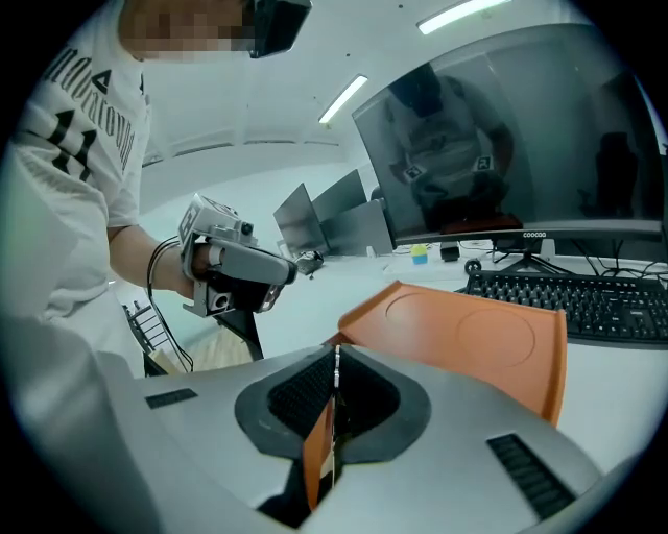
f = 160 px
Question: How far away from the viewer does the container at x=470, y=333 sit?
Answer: 0.13 m

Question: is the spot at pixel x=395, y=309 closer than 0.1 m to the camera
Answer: No

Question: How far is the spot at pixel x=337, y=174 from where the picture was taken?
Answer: 3.92 m

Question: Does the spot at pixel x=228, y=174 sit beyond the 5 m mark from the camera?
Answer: No

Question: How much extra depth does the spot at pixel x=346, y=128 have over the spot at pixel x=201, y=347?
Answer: 1.52 m

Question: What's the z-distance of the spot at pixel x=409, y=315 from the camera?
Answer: 0.19 m

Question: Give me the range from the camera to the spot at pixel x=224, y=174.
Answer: 2.55 m

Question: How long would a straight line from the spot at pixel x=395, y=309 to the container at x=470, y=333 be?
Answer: 0.10 m

